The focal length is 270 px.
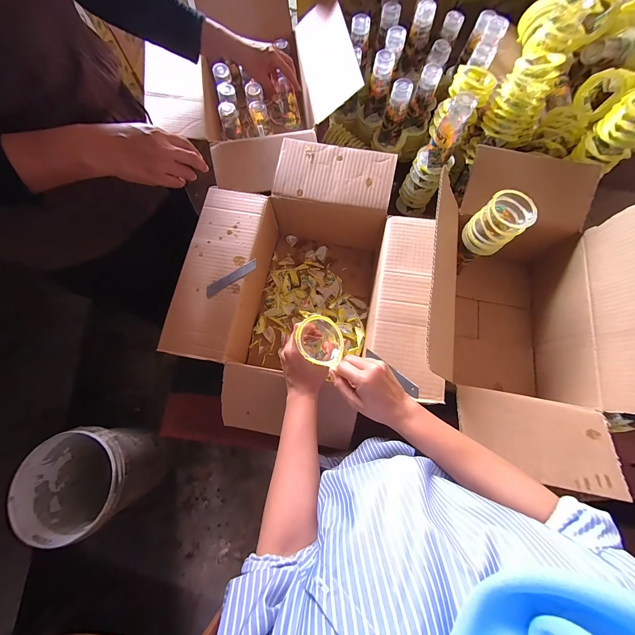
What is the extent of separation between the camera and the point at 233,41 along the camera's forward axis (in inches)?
21.82

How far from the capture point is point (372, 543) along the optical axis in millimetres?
206

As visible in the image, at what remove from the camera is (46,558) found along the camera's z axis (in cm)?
86.5

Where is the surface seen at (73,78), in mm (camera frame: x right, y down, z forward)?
(-323, -316, 354)

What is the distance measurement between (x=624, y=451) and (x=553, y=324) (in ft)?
0.95

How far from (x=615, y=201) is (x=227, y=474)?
146.5cm

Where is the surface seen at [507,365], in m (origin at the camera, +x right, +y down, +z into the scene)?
(0.395, 0.100, 0.557)

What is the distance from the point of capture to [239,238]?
0.50 metres

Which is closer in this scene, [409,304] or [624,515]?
[409,304]

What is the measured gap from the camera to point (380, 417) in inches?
13.20

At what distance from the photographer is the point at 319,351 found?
0.46 metres

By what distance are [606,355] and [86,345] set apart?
1.45 m

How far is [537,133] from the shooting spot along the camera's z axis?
1.823 feet

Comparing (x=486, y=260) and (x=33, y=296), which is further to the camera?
(x=33, y=296)

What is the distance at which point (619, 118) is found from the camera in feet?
1.46

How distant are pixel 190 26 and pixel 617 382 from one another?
996 mm

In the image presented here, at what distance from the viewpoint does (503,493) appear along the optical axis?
0.933 feet

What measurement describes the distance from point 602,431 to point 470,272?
399mm

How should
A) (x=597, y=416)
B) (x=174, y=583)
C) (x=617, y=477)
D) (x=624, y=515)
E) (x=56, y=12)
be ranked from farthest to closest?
(x=174, y=583), (x=624, y=515), (x=597, y=416), (x=617, y=477), (x=56, y=12)

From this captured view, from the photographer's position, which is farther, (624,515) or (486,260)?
(624,515)

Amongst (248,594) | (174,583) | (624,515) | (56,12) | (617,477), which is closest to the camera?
(248,594)

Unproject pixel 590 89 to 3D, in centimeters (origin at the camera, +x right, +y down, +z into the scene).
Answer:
(54.9, -45.8, 53.8)

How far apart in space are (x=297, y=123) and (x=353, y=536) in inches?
32.70
